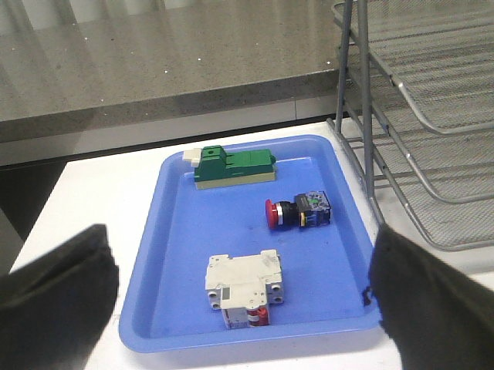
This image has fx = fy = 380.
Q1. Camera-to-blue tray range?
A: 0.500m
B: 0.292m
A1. A

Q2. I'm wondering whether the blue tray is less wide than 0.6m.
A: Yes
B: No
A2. A

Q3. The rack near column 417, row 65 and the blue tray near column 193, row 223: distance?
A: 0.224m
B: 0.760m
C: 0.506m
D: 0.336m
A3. D

